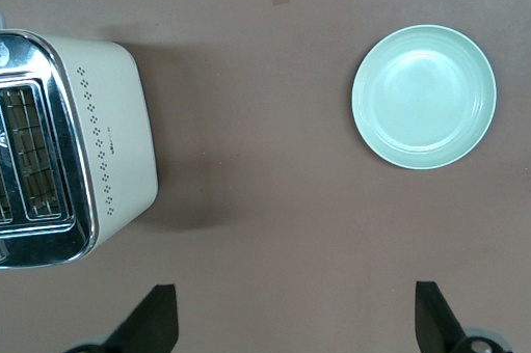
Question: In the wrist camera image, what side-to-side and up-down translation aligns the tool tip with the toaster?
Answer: Depth aside, aligning with the toaster needs a move of 25.1 centimetres to the left and 0.6 centimetres up.

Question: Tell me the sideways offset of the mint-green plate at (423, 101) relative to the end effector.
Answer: Taken left-right from the claw, the mint-green plate is located 15.0 centimetres to the right.

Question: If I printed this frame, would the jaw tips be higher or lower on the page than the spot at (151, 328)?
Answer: In the frame, the jaw tips appear higher than the spot at (151, 328).

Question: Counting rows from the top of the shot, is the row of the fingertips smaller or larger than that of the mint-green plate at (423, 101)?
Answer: The row number is larger for the fingertips.

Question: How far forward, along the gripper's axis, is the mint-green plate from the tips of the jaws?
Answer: The approach depth from the fingertips to the mint-green plate is about 41.4 centimetres.

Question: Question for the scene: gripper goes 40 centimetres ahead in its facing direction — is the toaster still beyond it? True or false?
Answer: False.

